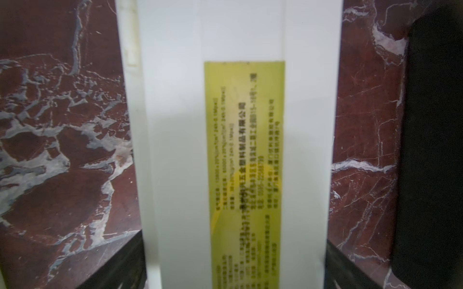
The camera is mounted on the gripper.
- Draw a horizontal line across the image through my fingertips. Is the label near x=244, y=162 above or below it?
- In the image, the label near x=244, y=162 is above the fingertips.
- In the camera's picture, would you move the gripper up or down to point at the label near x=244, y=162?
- Nudge it up.
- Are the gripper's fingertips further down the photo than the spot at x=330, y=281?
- No.
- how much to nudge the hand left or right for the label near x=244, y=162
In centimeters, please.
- Best guess: 0.6 cm right.
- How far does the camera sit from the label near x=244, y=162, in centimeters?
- 6.4 cm from the camera.
